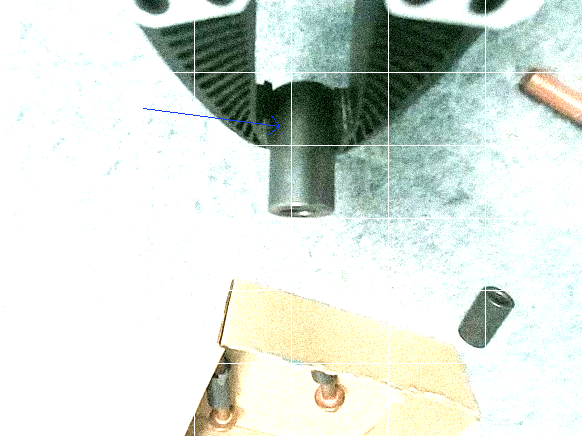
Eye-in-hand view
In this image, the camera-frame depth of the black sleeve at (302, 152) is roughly 112 mm.
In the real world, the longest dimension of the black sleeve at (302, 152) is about 38 mm.
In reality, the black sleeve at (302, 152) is 18 mm wide.
